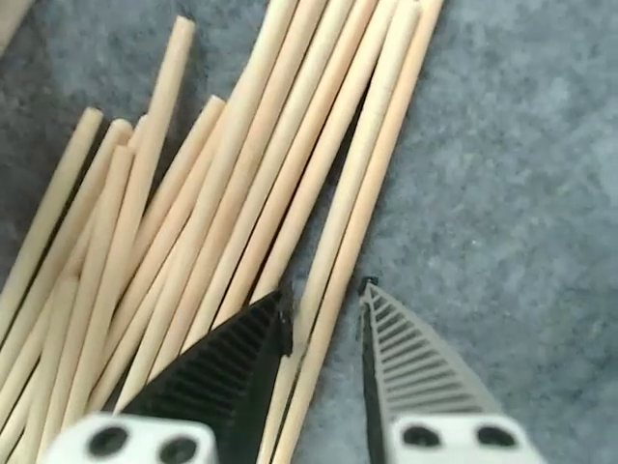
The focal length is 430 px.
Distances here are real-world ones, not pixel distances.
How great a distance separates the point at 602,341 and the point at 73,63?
164 mm

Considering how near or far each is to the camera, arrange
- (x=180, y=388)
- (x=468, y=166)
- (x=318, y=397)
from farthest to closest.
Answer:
(x=318, y=397) → (x=468, y=166) → (x=180, y=388)

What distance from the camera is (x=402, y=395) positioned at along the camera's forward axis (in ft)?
0.28

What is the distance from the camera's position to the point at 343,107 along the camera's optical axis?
10.8cm

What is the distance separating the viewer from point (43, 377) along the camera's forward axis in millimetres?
136

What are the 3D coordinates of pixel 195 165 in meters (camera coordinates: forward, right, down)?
(0.117, -0.030, -0.017)

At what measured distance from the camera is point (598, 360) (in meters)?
0.12

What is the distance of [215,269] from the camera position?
0.12m

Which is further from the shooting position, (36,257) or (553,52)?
(36,257)

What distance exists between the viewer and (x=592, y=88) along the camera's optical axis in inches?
4.13

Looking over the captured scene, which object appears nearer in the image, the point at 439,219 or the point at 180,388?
the point at 180,388

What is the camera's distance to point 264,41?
0.343 ft

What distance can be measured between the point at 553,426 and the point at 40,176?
16.9 centimetres

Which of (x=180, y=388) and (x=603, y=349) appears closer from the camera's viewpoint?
(x=180, y=388)

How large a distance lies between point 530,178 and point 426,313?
0.151 ft

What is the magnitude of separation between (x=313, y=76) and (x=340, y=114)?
0.01m

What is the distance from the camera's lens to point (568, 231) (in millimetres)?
115

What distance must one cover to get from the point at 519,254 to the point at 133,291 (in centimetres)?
10.8

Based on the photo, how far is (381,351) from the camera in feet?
0.33

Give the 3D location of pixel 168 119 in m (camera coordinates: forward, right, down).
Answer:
(0.113, -0.036, -0.029)

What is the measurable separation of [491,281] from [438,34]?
6.6 cm

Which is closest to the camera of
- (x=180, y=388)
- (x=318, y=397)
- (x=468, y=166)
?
(x=180, y=388)

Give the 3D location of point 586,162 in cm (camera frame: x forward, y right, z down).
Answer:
(11.0, 7.0, -1.7)
